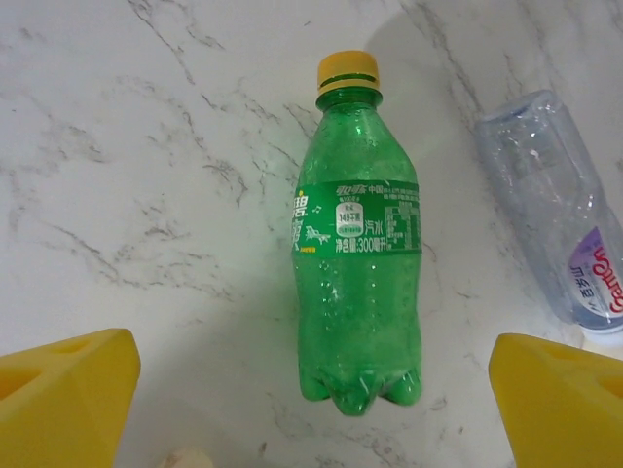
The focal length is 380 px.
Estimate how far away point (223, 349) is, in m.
0.186
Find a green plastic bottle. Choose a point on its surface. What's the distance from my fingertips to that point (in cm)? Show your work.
Where the fingertips would meet: at (314, 351), depth: about 9.5 cm
Green plastic bottle: at (355, 214), depth: about 15.5 cm
Forward = object depth - fingertip depth = 15.5 - 9.5 = 6.0 cm
Right of the fingertips: about 1.7 cm
Down from the fingertips: about -3.7 cm
Total distance = sqrt(forward^2 + right^2 + down^2) = sqrt(6.0^2 + 1.7^2 + (-3.7)^2) = 7.3 cm
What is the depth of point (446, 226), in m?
0.248
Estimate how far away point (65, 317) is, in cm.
15.9
